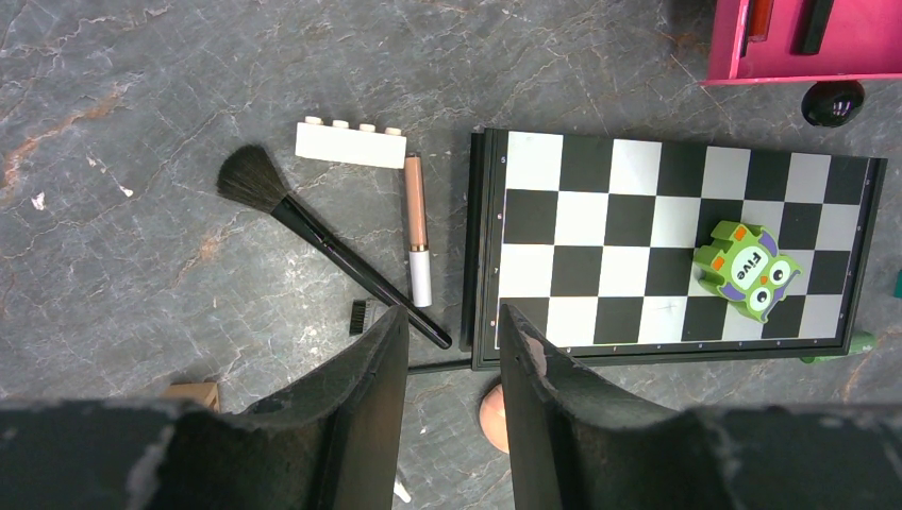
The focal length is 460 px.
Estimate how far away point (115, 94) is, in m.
0.271
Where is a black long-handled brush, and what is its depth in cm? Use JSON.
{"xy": [320, 239], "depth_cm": 29.9}
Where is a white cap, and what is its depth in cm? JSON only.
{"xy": [420, 279], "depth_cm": 31.5}
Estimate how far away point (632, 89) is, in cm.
33.5
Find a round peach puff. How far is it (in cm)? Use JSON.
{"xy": [490, 418], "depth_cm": 34.6}
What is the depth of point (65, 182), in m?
0.274
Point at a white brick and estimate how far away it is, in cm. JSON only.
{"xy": [352, 141], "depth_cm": 27.3}
